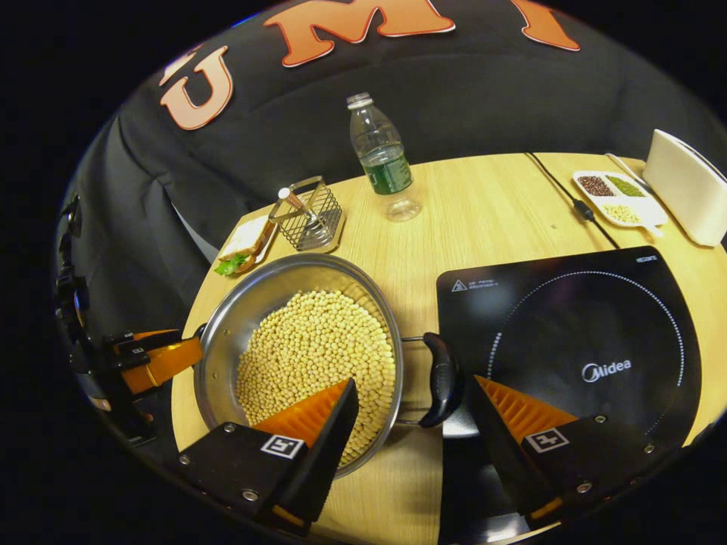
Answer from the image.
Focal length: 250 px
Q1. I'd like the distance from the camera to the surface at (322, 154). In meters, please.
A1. 0.589 meters

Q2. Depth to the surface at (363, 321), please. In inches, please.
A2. 9.6 inches

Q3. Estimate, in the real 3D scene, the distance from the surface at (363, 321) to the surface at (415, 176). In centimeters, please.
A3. 36.1 centimeters

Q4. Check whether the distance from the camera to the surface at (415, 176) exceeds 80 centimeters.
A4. no

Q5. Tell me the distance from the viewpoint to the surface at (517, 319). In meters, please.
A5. 0.161 meters

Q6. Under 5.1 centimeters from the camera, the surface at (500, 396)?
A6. no

